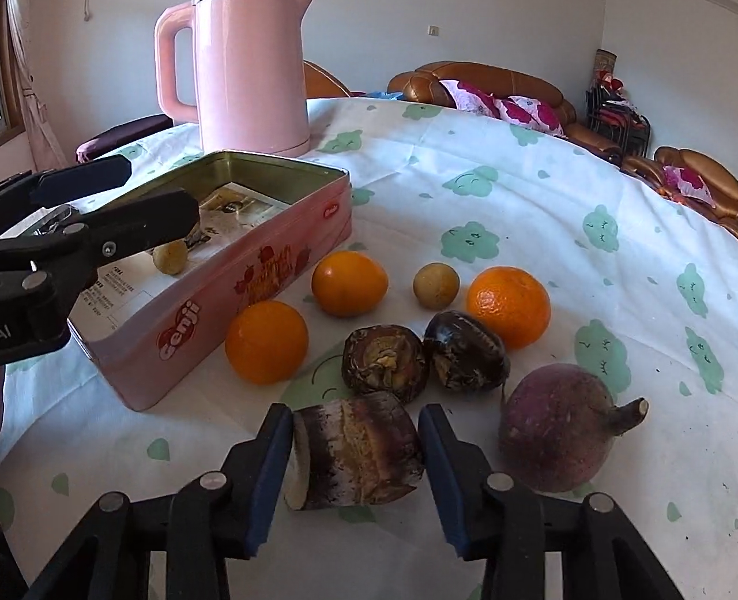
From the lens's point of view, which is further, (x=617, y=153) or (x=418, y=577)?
(x=617, y=153)

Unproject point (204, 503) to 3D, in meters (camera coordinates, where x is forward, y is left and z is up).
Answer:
(0.062, 0.036, -0.044)

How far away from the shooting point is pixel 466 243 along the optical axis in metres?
0.257

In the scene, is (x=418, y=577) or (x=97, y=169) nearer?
(x=418, y=577)

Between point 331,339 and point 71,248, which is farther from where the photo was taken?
point 331,339

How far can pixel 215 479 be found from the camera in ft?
0.232

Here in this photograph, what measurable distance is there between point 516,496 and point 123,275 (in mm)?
266

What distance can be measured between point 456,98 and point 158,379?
2.501 m

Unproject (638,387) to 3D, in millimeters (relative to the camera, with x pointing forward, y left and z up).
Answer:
(159, -159, -48)

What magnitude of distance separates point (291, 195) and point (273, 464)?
0.784 ft

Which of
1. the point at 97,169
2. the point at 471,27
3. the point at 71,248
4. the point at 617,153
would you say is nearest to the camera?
the point at 71,248

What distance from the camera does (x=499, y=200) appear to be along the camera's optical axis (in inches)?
12.61

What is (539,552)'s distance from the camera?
0.162 ft

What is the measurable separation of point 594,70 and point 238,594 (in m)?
4.837

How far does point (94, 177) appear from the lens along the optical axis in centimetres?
13.4

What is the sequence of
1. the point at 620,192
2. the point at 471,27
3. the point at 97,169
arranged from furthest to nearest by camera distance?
the point at 471,27, the point at 620,192, the point at 97,169

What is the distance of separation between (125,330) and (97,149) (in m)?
1.979

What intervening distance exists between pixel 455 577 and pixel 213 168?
0.342 metres

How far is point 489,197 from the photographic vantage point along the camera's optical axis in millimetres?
326

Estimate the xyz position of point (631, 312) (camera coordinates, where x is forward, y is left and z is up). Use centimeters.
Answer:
(21.0, -19.5, -0.6)

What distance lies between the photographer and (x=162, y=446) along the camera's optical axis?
126mm

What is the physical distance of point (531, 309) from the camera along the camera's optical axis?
0.537ft

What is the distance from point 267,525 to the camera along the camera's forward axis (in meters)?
0.070
